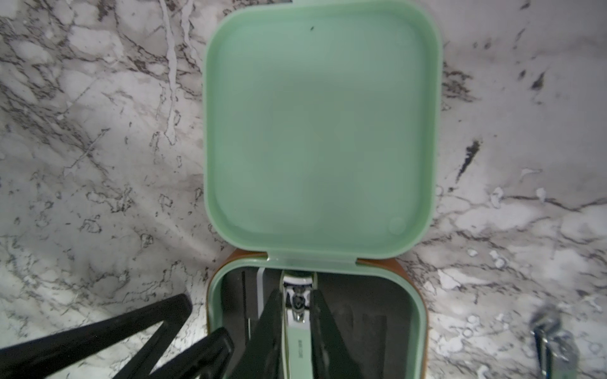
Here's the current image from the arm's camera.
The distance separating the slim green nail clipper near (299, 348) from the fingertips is 3.2 cm.
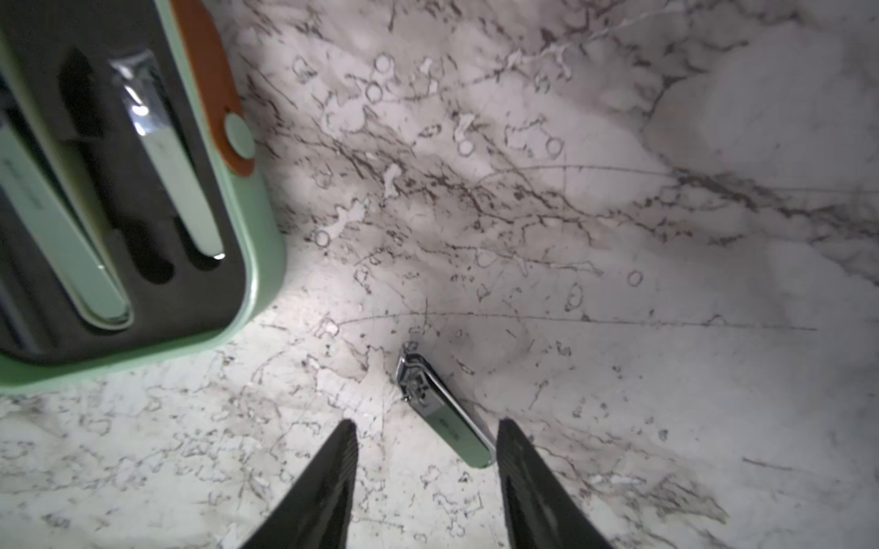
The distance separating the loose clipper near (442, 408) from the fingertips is 1.7 cm.
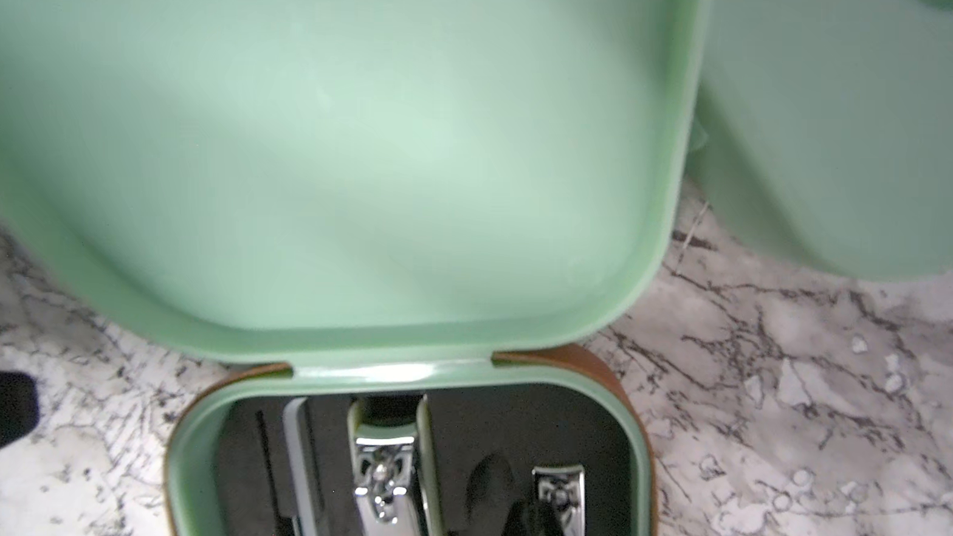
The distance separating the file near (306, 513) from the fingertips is 5.4 cm.
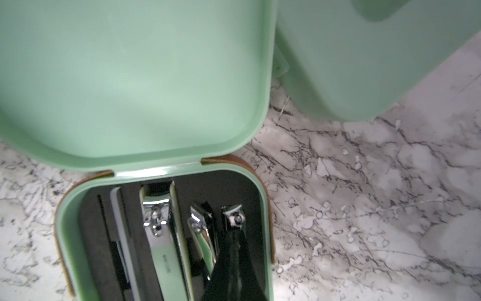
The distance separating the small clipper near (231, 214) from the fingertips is 1.5 cm.
